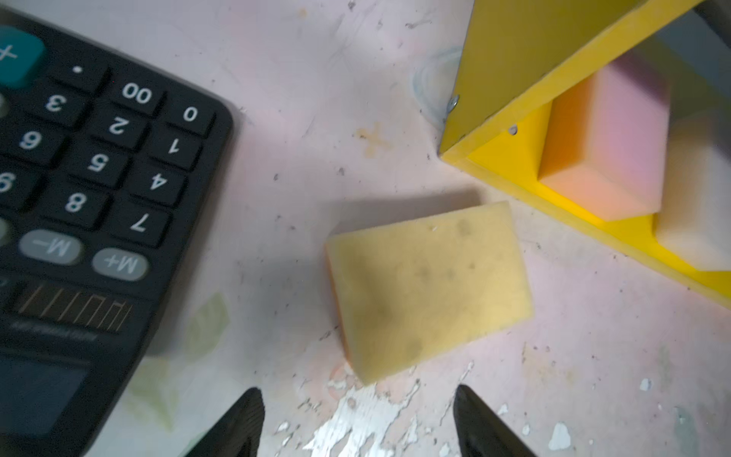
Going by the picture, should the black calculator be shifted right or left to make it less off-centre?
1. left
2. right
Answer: 2. right
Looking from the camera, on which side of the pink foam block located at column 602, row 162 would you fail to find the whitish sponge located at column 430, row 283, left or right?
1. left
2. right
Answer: 2. right
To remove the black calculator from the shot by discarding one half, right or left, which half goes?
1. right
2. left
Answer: 2. left
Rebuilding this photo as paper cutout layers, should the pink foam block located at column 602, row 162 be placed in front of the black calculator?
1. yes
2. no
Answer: 2. no
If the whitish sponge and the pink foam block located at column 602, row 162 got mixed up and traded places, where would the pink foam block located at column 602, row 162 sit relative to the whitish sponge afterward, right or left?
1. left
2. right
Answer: 1. left
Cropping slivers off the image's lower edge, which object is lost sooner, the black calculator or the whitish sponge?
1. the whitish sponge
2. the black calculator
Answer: 1. the whitish sponge
